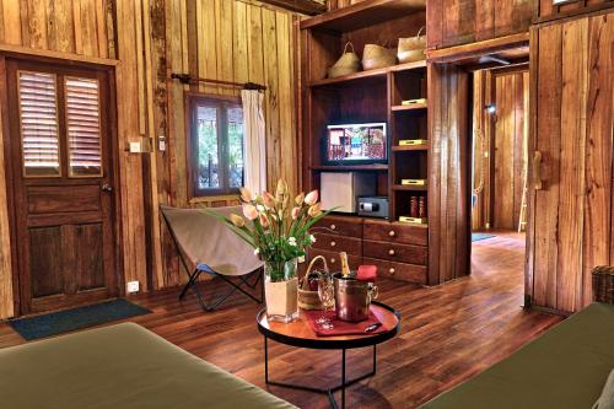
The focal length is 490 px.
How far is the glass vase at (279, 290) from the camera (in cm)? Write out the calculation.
Opposite edges: (284, 262), (284, 322)
Physical size ≈ 27.8 cm
Apparent size = 322 - 262 = 60 px
Distance from the camera = focal length · physical size / apparent size = 490 · 27.8 / 60 = 227.0 cm
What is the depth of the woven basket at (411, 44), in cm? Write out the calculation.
Opposite edges: (422, 26), (422, 60)
Physical size ≈ 32.3 cm
Apparent size = 60 - 26 = 34 px
Distance from the camera = focal length · physical size / apparent size = 490 · 32.3 / 34 = 465.5 cm
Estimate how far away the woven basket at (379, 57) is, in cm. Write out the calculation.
Opposite edges: (362, 57), (396, 57)
Physical size ≈ 34.9 cm
Apparent size = 396 - 362 = 34 px
Distance from the camera = focal length · physical size / apparent size = 490 · 34.9 / 34 = 503.0 cm
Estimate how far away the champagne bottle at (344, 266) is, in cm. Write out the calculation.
Opposite edges: (343, 251), (346, 277)
Physical size ≈ 12.4 cm
Apparent size = √((346 - 343)² + (277 - 251)²) = 26 px
Distance from the camera = focal length · physical size / apparent size = 490 · 12.4 / 26 = 233.7 cm
